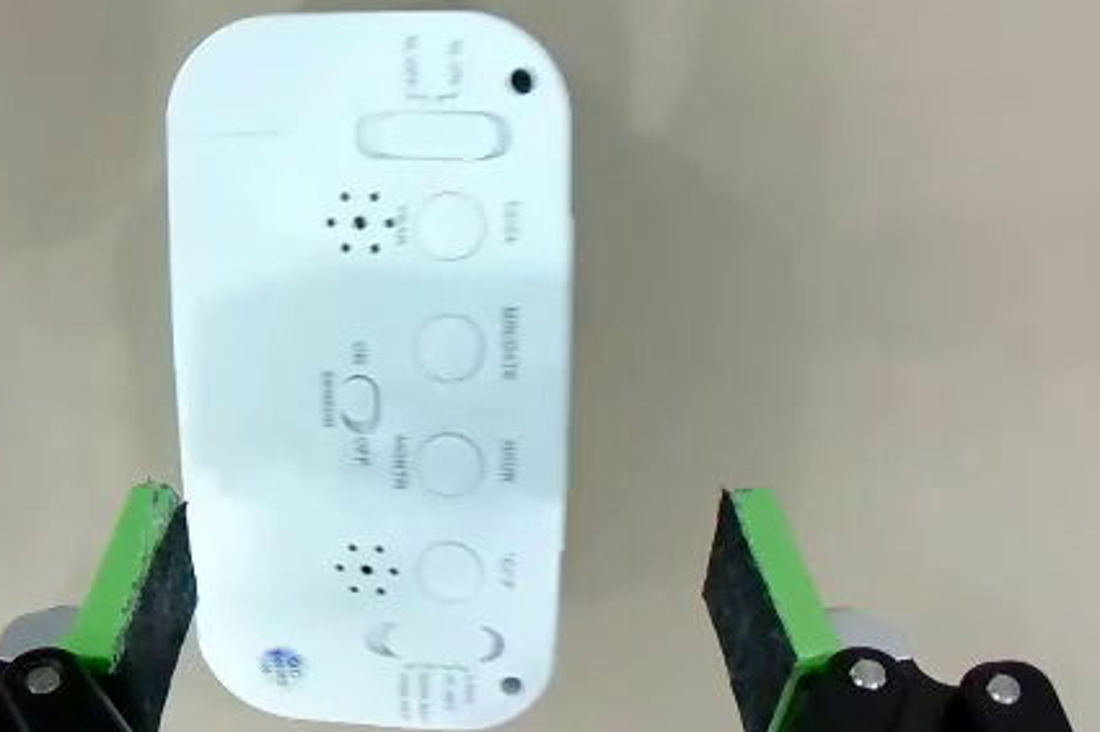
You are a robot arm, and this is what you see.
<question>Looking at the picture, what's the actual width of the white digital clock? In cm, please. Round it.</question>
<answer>7</answer>
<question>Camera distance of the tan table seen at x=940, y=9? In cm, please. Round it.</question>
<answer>19</answer>
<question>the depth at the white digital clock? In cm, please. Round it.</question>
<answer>16</answer>
